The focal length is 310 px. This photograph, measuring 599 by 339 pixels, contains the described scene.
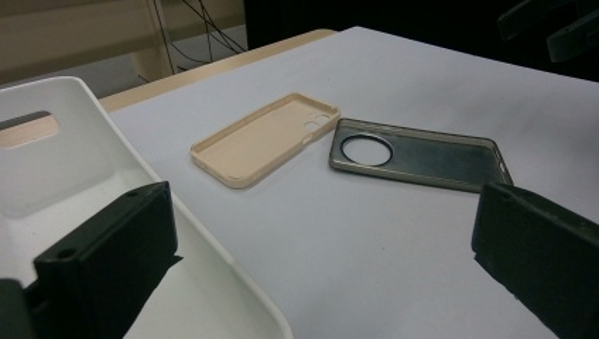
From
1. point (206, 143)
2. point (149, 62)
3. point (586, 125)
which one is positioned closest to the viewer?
point (206, 143)

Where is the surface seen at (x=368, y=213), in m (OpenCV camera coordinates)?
(0.057, 0.037, 0.256)

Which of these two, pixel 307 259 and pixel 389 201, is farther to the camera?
pixel 389 201

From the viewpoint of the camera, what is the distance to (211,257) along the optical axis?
0.131m

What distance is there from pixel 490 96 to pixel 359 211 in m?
0.295

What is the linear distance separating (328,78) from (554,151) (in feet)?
0.953

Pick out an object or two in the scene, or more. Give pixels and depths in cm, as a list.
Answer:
- beige case (264, 139): 33.7 cm
- grey case (417, 153): 31.8 cm
- bin (85, 154): 25.9 cm

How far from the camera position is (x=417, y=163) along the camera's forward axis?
306mm

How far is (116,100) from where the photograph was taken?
45.1cm

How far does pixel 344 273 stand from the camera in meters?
0.213

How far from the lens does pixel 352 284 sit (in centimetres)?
20.7

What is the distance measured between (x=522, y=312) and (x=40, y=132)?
1.735 ft

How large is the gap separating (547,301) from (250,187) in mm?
233

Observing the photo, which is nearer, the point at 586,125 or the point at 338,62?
the point at 586,125

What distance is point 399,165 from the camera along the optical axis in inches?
11.91

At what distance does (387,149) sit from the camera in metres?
0.325

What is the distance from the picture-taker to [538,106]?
39.7 cm

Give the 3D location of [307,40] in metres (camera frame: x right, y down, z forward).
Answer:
(0.017, -0.274, 0.647)
